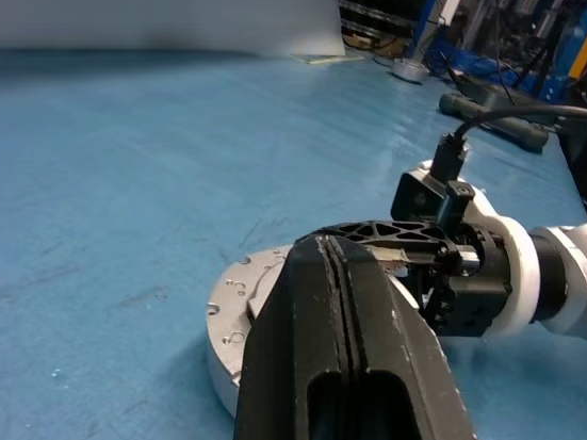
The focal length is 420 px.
I'd like the distance from the camera to point (168, 214). Answer in mm.
=> 278
Find the depth of point (88, 94). Answer in mm.
=> 419
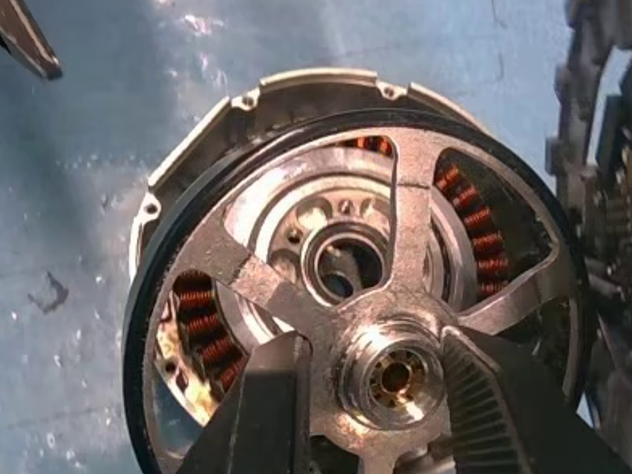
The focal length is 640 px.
I'd like the distance from the camera to point (349, 426). Answer in mm.
=> 99
Find the depth of point (0, 42). Answer in mm.
=> 119
